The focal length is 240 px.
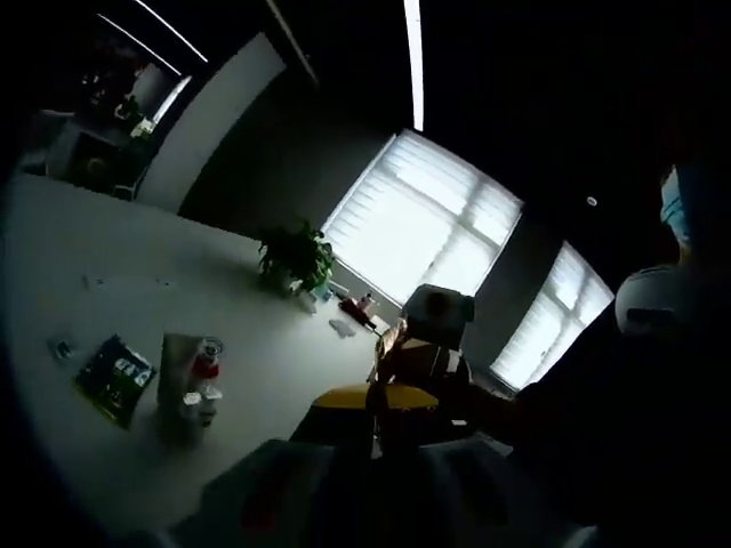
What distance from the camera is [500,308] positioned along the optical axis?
2.30 metres

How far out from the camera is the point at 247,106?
2.18 meters

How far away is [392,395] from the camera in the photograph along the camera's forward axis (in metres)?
0.10

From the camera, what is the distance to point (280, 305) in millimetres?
971

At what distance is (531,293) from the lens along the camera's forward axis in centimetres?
225.6

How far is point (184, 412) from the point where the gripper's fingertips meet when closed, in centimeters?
27.3

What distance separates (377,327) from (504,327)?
4.996 ft

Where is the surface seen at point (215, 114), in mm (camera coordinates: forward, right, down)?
(1882, -1775, -1834)

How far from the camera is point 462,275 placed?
244.2 centimetres

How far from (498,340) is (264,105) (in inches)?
163.91

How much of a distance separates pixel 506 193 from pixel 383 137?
161.7 cm

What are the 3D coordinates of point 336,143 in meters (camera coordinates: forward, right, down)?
(2.663, -0.416, -1.627)

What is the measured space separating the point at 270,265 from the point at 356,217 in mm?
1765

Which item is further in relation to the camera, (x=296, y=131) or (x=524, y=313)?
(x=296, y=131)

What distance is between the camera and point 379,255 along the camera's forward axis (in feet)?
8.53

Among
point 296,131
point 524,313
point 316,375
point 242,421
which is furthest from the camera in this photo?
point 296,131

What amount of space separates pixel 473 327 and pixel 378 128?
2.58 metres

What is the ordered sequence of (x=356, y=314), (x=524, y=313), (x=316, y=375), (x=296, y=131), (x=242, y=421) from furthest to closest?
1. (x=296, y=131)
2. (x=524, y=313)
3. (x=356, y=314)
4. (x=316, y=375)
5. (x=242, y=421)

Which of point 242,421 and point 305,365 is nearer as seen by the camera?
point 242,421

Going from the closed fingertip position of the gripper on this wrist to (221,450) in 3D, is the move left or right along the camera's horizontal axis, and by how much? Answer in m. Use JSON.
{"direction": "left", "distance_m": 0.237}

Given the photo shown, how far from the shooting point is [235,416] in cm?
34.5

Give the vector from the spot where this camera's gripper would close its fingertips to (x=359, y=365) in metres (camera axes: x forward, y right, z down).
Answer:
(0.815, -0.041, 0.324)

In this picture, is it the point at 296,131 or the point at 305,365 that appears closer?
the point at 305,365

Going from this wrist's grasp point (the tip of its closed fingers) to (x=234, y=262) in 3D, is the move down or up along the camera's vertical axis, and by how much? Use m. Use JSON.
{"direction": "up", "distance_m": 0.109}

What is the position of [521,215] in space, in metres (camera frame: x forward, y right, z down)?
(2.310, 1.732, -0.677)

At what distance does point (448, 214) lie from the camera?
2.50m

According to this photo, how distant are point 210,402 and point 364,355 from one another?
879 mm
